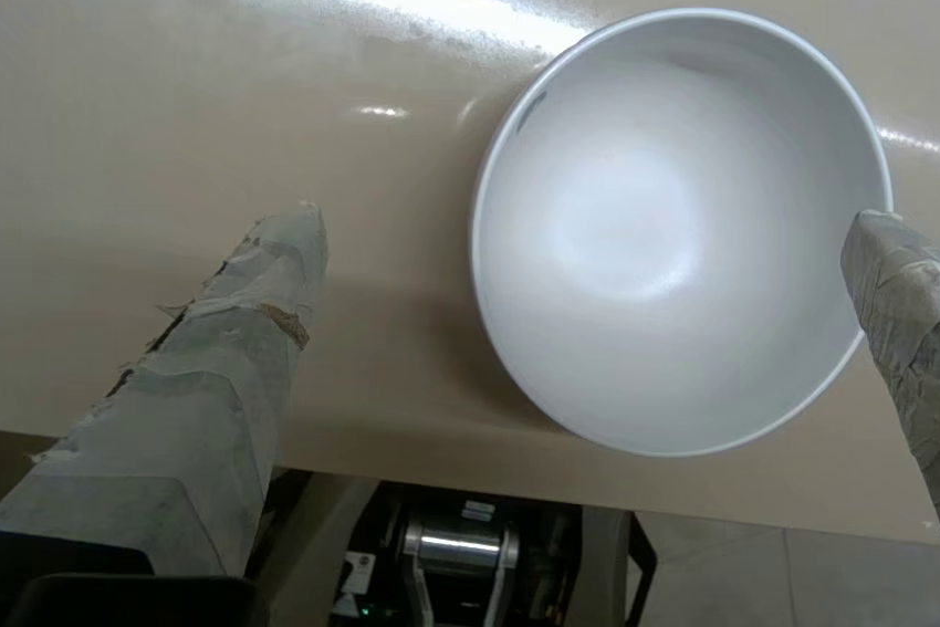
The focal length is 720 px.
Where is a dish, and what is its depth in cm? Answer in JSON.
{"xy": [677, 231], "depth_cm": 22.6}
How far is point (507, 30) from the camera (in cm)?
21.9
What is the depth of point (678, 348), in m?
0.215
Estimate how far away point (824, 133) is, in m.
0.191
